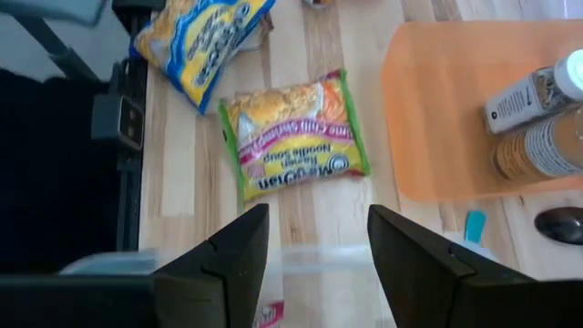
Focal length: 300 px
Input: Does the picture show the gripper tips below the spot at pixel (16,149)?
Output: yes
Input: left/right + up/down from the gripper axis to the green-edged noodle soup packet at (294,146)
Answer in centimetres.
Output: 0.7 centimeters left, 3.0 centimeters down
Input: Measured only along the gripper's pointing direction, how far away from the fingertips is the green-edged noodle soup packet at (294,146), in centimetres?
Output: approx. 18.5 centimeters
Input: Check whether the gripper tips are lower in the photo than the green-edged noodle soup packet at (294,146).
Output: yes
